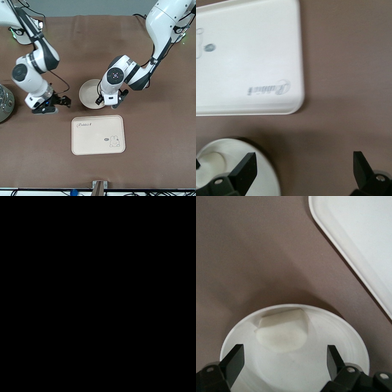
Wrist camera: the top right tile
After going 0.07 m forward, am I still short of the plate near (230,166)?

yes

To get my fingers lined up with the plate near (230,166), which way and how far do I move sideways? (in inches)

left: 6.3

